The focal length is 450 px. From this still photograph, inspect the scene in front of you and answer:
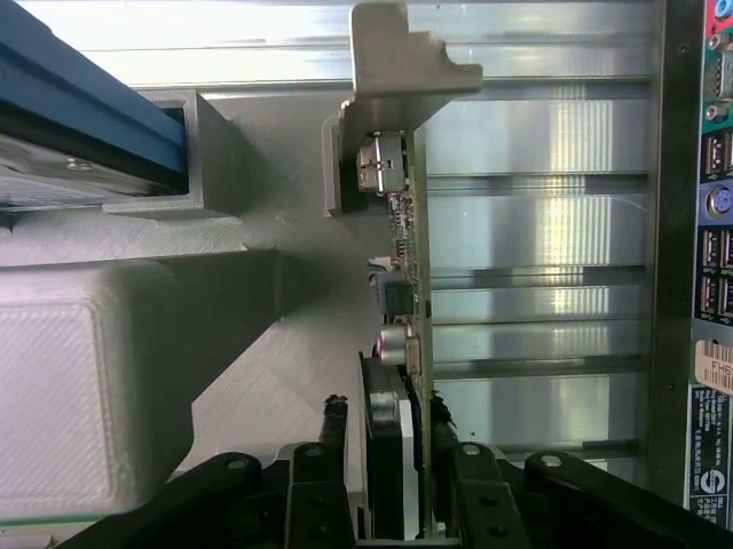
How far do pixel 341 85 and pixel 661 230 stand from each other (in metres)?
0.140

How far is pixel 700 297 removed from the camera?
17.4 centimetres

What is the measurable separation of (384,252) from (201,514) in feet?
0.402

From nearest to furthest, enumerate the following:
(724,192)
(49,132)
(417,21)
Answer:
(49,132)
(724,192)
(417,21)

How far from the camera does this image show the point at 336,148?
147mm

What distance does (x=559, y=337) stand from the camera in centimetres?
19.6

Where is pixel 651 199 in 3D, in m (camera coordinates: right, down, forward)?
(0.116, -0.033, 0.182)

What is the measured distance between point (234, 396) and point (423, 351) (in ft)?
0.351

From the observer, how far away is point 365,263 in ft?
0.618

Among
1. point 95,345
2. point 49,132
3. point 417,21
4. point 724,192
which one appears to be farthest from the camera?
point 417,21

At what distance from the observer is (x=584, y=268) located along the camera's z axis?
193 millimetres

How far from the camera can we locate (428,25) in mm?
184

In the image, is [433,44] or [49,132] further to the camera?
[49,132]

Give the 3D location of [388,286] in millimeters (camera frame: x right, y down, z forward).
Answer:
(6, 2, 125)

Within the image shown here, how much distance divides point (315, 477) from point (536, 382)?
13.4cm

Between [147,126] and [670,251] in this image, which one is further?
[670,251]

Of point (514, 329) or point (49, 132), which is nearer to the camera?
point (49, 132)

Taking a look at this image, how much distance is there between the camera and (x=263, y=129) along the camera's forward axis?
183 millimetres

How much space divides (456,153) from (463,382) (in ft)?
0.324

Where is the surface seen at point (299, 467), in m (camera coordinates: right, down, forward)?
(-0.014, 0.041, 0.099)

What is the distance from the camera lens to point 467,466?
0.327 ft

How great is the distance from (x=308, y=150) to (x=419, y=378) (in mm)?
109

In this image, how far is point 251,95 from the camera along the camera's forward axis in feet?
0.612
